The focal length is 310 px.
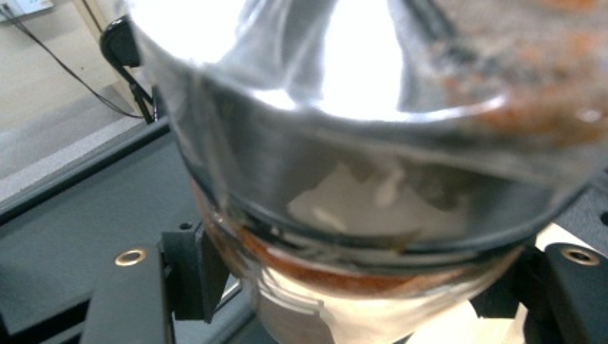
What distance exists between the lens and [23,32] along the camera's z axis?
127.6 centimetres

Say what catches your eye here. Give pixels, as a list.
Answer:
- jar (373, 215)

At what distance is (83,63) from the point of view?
58.66 inches

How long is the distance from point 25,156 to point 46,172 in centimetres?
15.7

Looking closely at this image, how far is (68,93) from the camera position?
58.77 inches

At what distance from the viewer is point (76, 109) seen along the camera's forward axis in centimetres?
150.1

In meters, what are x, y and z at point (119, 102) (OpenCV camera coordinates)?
(-0.915, -0.347, 1.534)

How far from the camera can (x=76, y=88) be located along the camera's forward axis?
1.511m

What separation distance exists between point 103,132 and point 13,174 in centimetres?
36.2

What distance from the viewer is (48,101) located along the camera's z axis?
4.733ft

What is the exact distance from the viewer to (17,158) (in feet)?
4.273

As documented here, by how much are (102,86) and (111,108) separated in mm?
185

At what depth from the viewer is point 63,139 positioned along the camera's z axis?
1.376m

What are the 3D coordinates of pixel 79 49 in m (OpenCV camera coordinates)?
(-1.057, -0.579, 1.452)

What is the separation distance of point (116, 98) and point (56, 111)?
0.273 m
